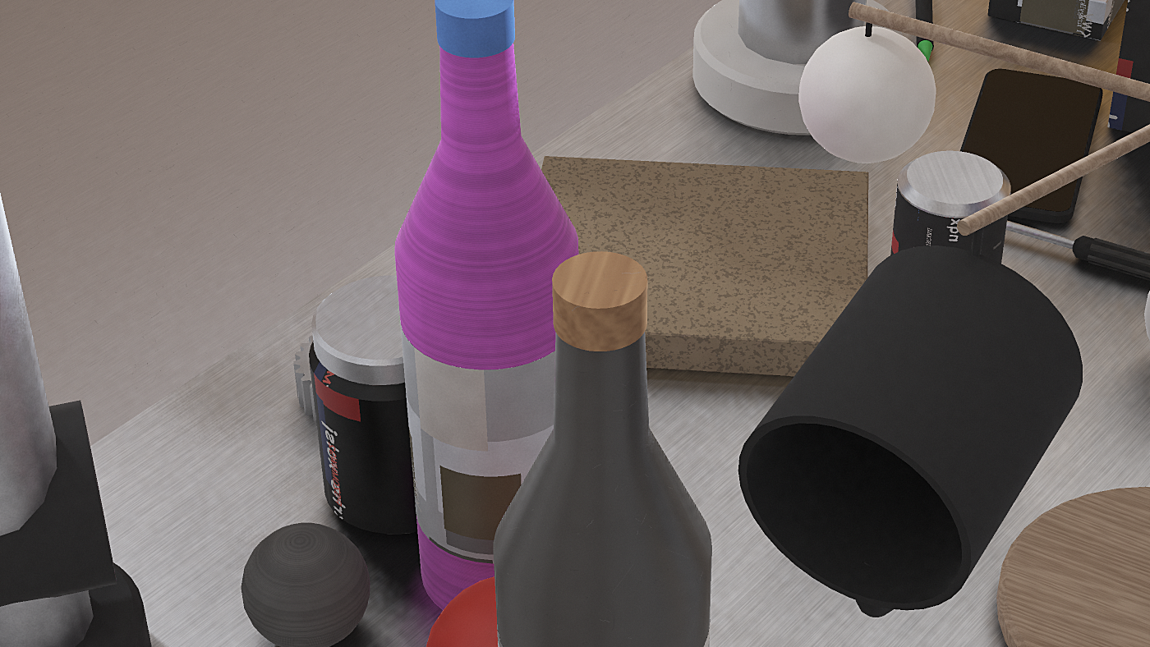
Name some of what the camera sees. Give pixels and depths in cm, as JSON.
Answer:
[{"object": "mug", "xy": [928, 397], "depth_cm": 65.2}]

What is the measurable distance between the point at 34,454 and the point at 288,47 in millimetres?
1805

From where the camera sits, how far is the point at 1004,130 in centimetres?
127.5

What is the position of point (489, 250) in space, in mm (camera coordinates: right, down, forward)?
(-34, -29, 854)

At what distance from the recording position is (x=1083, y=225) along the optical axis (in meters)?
1.212

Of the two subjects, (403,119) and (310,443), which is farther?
(403,119)

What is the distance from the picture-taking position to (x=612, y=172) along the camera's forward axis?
1.220 m

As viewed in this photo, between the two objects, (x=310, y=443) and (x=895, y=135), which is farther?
(x=310, y=443)

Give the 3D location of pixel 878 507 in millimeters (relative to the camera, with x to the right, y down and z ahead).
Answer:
(102, 61, 720)

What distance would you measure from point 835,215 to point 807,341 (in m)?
0.114

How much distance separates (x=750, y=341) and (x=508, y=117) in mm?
298

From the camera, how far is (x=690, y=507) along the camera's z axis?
0.735 m

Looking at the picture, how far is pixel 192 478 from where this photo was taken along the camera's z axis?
1.056 metres

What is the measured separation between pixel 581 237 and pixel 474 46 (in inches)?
14.31

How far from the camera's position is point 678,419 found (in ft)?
3.560

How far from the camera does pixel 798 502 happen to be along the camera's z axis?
70.9cm

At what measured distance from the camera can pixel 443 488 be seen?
36.65 inches

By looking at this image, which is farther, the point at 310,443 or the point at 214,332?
the point at 214,332
